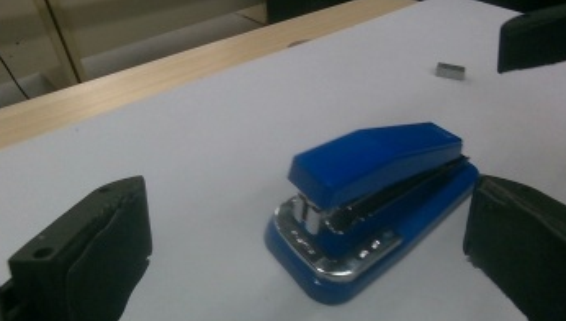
(1) From the camera, how far is the small grey block seen at x=450, y=69?
Solution: 0.323m
(2) Give me the depth of the spot at pixel x=0, y=251.
Solution: 0.177m
(3) What distance separates the spot at pixel x=35, y=58 from the camera?
Solution: 1.146m
(4) What's the distance between the spot at pixel x=35, y=58 and the small grey block seen at x=450, y=69?
Solution: 1.298m
(5) In terms of depth, which comes first from the camera: the spot at pixel x=504, y=251 or the spot at pixel x=49, y=172?
Solution: The spot at pixel x=504, y=251
(6) The spot at pixel x=517, y=149 or the spot at pixel x=341, y=187: which one is farther away from the camera?
Solution: The spot at pixel x=517, y=149
(7) What distance separates the spot at pixel x=154, y=92 from the camera?
Solution: 0.339m
